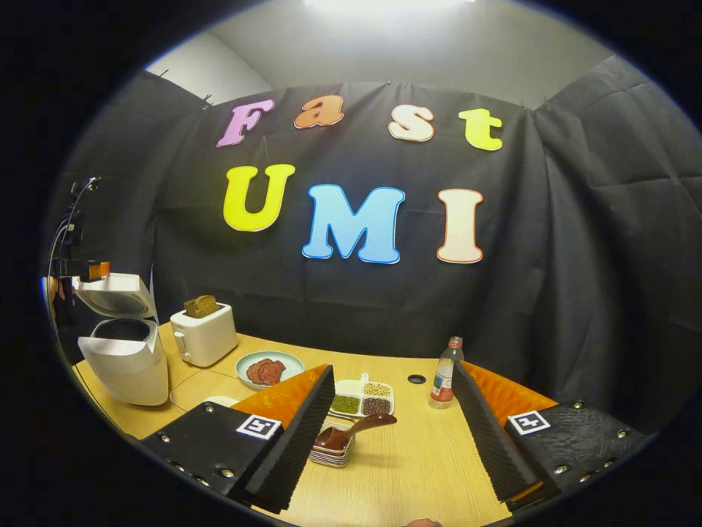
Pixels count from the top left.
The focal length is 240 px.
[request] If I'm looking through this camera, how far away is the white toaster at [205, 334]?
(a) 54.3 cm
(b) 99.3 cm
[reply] (a)
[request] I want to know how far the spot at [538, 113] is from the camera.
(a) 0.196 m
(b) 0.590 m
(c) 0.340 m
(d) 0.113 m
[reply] (b)
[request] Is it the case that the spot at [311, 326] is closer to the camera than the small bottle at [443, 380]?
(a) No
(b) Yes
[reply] (a)
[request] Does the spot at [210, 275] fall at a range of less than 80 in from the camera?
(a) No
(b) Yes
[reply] (b)
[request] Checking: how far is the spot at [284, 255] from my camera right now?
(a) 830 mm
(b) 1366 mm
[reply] (a)
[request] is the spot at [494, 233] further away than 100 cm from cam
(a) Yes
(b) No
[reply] (b)
